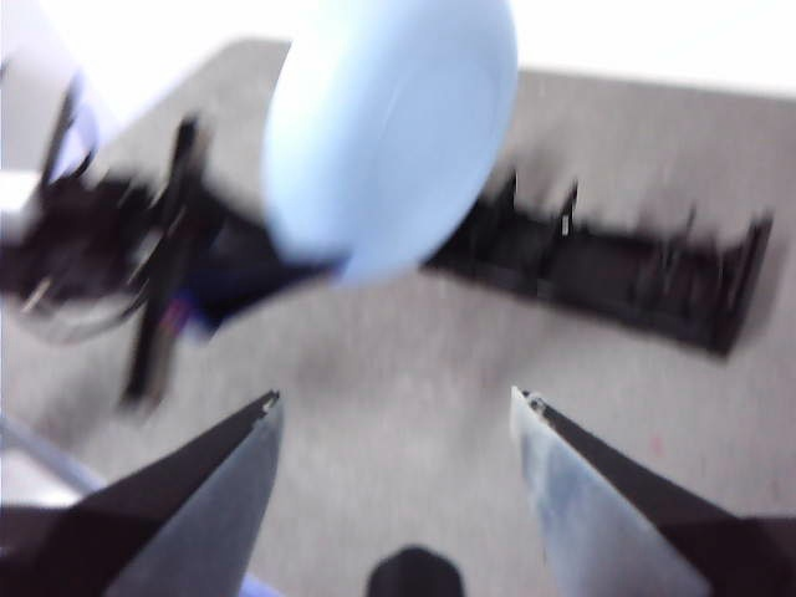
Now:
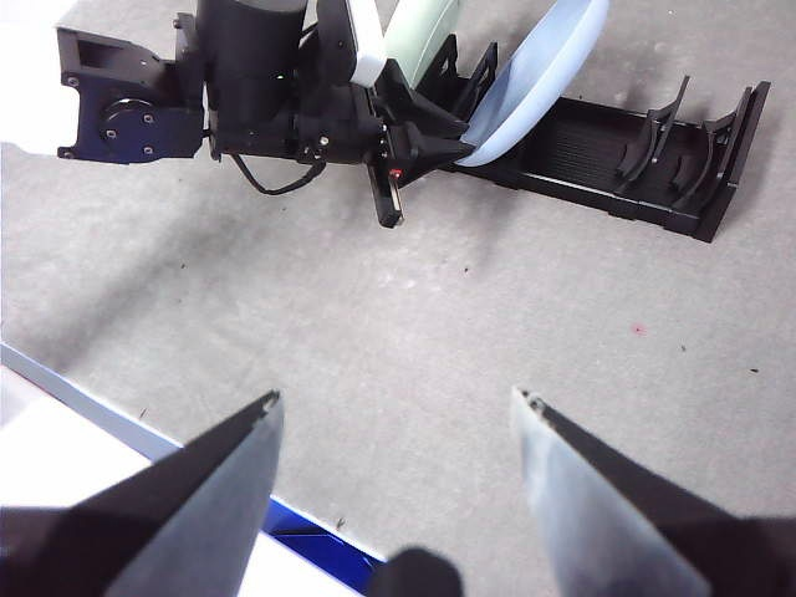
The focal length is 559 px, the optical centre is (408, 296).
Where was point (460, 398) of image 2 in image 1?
[477, 509]
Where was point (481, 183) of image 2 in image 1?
[501, 292]
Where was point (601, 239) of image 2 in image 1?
[616, 352]
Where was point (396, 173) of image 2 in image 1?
moved
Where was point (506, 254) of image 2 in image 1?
[524, 362]
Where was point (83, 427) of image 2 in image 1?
hidden
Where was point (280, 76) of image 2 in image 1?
moved
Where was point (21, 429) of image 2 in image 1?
hidden
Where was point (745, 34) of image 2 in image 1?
[748, 164]
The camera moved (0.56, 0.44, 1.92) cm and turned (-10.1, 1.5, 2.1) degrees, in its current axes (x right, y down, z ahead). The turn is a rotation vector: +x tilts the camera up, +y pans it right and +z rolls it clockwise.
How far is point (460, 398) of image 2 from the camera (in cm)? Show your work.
Match in image 1: (477, 509)
Lens distortion: small
Corrected for the turn = (477, 509) rotated by (10.1, -1.5, -2.1) degrees = (465, 400)
Parallax in x = 465 - 460 = 5 px, too small to triangulate
Depth ≈ 47.5 cm
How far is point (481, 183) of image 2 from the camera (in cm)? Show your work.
Match in image 1: (501, 292)
Lens distortion: small
Corrected for the turn = (501, 292) rotated by (10.1, -1.5, -2.1) degrees = (485, 189)
Parallax in y = 189 - 183 = 6 px, too small to triangulate
Depth ≈ 57.5 cm
